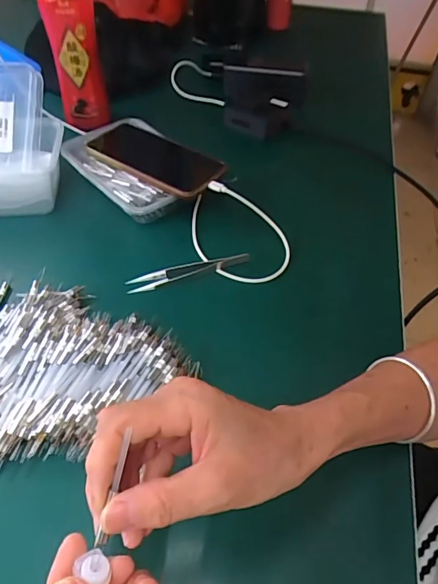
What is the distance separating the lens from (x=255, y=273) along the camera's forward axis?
1.510 ft

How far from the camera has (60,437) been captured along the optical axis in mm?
329

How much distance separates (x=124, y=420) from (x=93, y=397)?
138 millimetres

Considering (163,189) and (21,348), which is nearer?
(21,348)

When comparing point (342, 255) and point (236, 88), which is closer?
point (342, 255)

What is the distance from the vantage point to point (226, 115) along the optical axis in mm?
654

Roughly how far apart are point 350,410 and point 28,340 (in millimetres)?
258

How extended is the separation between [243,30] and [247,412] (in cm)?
91.7

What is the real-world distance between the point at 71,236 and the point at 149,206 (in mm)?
125

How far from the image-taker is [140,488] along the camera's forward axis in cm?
21.5

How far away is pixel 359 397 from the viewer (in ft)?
0.948

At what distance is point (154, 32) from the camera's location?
0.845 meters

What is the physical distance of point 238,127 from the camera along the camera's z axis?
0.665 m

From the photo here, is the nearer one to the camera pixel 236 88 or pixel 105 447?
pixel 105 447

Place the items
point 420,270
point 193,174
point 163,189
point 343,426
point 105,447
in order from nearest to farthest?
point 105,447
point 343,426
point 163,189
point 193,174
point 420,270

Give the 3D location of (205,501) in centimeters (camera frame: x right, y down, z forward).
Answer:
(-0.7, 10.1, 21.6)

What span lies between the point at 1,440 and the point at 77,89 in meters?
0.476

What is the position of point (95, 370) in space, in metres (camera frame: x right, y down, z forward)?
(-0.099, 0.063, 0.358)

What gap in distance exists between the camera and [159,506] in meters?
0.211

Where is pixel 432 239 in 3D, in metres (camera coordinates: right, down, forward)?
(0.782, -0.192, 1.638)

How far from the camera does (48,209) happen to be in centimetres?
52.3

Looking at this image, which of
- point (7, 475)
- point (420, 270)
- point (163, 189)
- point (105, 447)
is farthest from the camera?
point (420, 270)

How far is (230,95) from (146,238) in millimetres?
354
